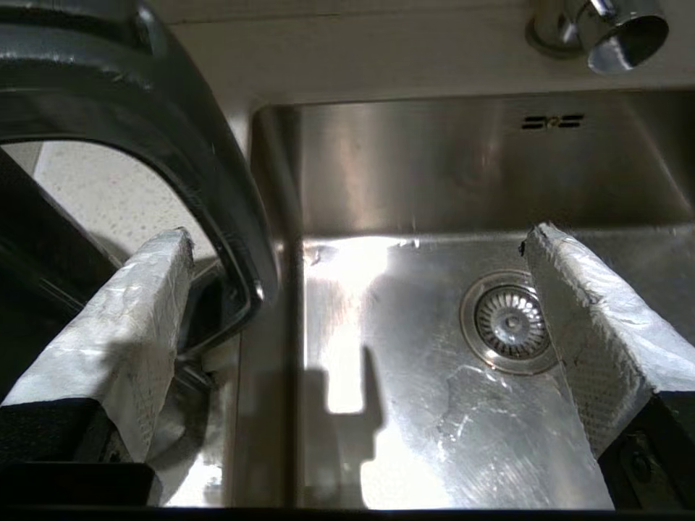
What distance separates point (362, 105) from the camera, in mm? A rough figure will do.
364 millimeters
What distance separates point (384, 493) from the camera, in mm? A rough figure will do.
440 millimeters
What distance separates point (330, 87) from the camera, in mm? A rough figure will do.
365 millimeters
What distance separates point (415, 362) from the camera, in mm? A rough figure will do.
494 millimeters
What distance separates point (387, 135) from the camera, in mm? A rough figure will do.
391 millimeters
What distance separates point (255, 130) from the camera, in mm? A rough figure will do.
357 millimeters
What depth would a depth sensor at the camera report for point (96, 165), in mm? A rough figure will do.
334 millimeters
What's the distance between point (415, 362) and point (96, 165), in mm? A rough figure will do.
349 millimeters
